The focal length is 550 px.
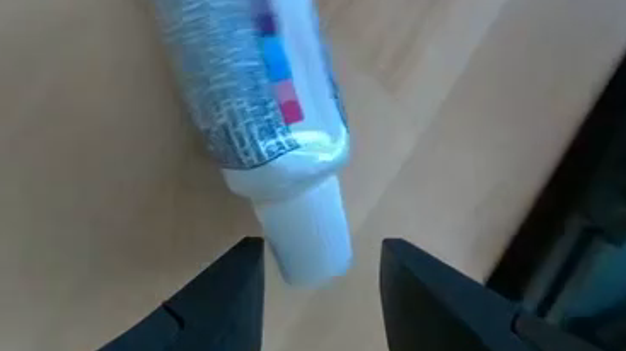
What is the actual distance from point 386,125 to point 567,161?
0.213 feet

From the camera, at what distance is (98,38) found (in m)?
0.10

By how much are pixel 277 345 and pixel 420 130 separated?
0.198 feet

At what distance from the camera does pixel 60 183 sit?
0.10 metres

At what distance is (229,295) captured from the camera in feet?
0.25

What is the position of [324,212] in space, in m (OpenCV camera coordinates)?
(0.002, 0.007, 0.106)

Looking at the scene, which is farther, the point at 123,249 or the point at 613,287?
the point at 613,287

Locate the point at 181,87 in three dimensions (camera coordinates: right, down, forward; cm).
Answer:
(-2.3, -1.6, 9.6)

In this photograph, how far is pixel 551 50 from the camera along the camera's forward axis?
0.497ft

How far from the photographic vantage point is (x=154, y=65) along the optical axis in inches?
4.01

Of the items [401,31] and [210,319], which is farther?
[401,31]

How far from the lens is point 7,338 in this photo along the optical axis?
98mm

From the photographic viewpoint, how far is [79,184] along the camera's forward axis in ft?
0.33

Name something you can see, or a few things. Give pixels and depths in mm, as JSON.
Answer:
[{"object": "toothpaste tube", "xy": [231, 24], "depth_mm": 93}]

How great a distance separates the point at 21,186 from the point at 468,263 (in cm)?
11.0

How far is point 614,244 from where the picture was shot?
0.547 ft
